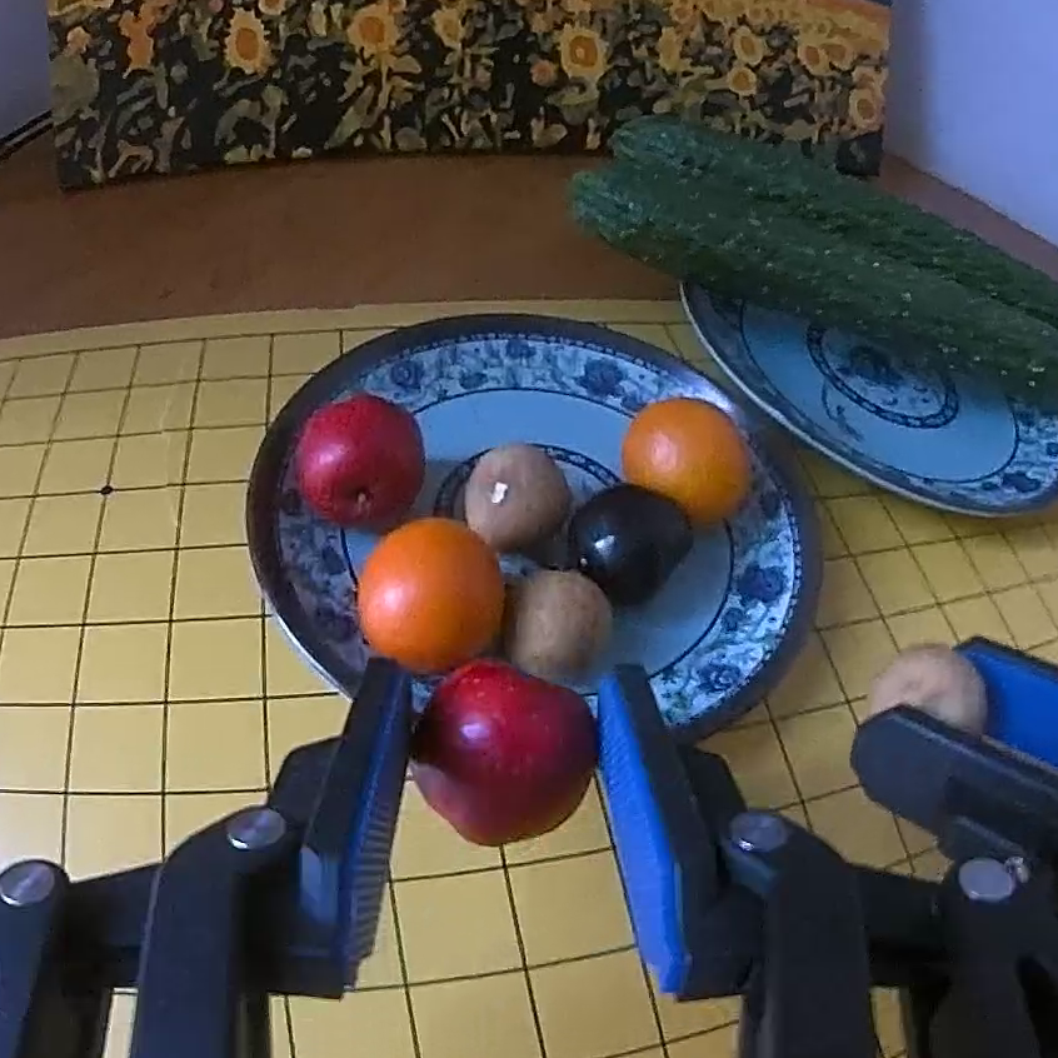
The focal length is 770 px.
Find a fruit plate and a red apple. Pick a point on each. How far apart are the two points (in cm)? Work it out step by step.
Fruit plate: pixel (748, 633), depth ≈ 17.9 cm
Red apple: pixel (503, 749), depth ≈ 11.1 cm
Gap across the image ≈ 6.1 cm
Depth gap = 17.9 - 11.1 = 6.8 cm
Distance = √(gap across the image² + depth gap²) = √(6.1² + 6.8²) = 9.1 cm
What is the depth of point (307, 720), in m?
0.162
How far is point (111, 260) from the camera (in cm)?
28.6
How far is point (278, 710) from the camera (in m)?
0.163
